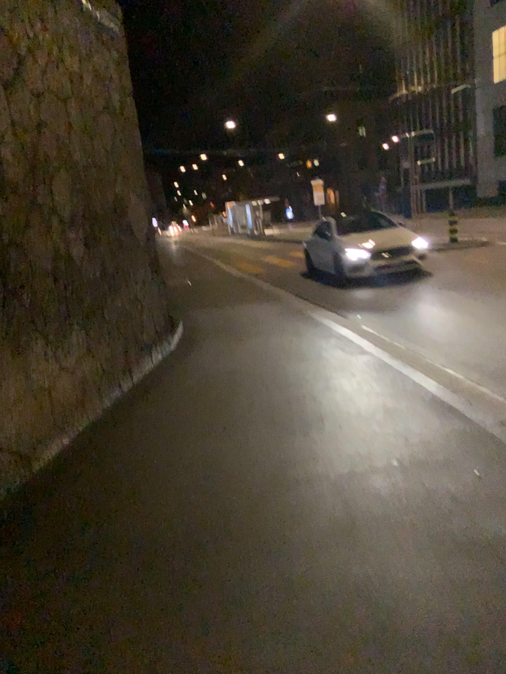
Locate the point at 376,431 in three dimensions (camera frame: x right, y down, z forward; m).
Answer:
(0.86, 0.71, 3.86)

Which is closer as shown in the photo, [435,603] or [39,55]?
[435,603]

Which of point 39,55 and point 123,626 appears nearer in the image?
point 123,626

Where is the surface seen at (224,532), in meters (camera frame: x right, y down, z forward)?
(-0.14, 1.01, 2.79)

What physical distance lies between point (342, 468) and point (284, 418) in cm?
97

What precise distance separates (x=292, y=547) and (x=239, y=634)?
0.59 meters

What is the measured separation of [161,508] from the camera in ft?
10.1

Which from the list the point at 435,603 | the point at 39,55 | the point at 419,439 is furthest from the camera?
the point at 39,55

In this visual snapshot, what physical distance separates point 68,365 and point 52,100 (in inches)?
81.5

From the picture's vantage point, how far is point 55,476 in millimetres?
3605

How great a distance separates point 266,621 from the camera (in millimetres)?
2131

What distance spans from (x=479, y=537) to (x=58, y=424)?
9.24ft

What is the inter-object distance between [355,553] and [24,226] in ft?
9.48

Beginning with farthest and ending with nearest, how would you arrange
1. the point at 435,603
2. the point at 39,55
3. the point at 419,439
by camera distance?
the point at 39,55, the point at 419,439, the point at 435,603

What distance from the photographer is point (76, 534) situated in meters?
2.89

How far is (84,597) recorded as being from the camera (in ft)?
7.81

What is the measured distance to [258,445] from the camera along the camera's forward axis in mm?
3816

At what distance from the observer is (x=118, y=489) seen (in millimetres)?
3352

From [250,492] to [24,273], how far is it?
2.06 meters

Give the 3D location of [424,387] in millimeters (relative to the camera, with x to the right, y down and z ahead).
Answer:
(1433, 477, 4637)

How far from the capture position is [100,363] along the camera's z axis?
4879mm

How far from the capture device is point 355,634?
2.02 m
